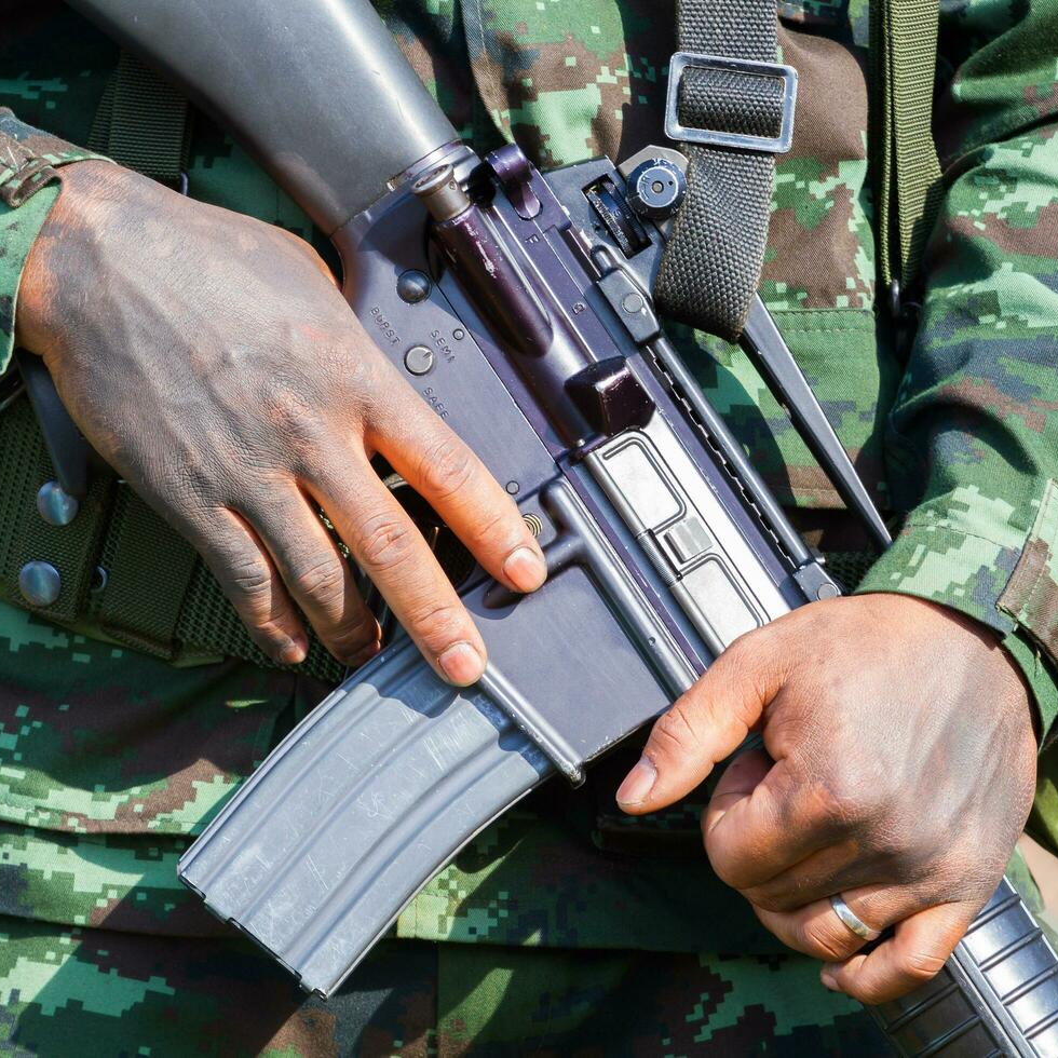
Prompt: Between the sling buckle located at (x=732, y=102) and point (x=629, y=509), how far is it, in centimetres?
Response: Around 13.1 cm, point to point.

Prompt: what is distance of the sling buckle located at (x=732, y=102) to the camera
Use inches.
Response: Roughly 27.3 in from the viewpoint.

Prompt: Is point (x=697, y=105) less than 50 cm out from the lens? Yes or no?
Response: No.

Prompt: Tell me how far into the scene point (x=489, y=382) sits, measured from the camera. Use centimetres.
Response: About 69.8 cm from the camera.

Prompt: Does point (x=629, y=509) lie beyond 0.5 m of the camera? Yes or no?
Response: Yes.

